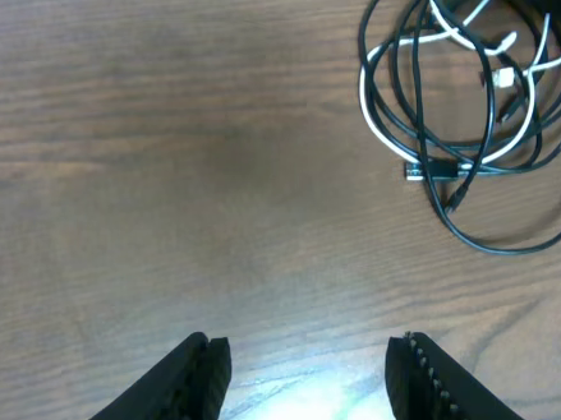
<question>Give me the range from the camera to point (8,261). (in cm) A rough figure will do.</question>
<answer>29</answer>
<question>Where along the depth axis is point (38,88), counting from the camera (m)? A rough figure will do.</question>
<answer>0.32</answer>
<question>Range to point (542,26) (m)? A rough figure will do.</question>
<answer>0.35</answer>
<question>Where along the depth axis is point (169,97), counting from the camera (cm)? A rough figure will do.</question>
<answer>32</answer>
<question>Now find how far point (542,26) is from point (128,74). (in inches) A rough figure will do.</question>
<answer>14</answer>
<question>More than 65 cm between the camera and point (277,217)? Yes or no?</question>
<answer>no</answer>
